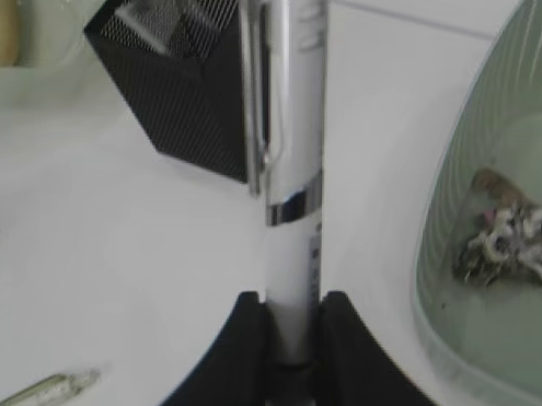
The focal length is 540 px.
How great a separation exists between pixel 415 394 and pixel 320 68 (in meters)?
0.056

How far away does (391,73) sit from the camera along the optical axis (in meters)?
0.370

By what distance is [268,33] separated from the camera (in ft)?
0.303

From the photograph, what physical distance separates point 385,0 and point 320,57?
1.125ft

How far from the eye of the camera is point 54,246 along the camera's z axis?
352 mm

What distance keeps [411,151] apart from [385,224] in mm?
54

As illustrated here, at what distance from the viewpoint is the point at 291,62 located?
0.093 meters

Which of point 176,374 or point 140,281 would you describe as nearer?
point 176,374

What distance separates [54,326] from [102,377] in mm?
45

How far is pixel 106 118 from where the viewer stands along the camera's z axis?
394mm

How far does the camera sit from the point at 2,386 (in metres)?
0.314

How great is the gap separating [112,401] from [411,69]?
280 mm

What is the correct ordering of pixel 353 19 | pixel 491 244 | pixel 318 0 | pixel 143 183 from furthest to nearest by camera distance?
pixel 353 19 → pixel 143 183 → pixel 491 244 → pixel 318 0

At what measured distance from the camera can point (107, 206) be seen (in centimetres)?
35.9

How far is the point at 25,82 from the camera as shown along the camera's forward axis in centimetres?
41.9

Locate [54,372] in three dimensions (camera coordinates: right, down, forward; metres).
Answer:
(-0.122, 0.096, 0.313)

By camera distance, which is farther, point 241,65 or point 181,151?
point 181,151

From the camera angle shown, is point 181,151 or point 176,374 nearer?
point 176,374

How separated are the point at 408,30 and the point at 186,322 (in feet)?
0.837

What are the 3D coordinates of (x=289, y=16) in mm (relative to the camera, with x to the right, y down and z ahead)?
(3, -32, 91)

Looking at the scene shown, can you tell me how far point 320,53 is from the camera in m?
0.095

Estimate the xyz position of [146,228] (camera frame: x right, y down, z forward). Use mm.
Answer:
(-79, 16, 347)

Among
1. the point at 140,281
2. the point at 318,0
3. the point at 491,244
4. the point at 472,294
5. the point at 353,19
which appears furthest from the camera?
the point at 353,19
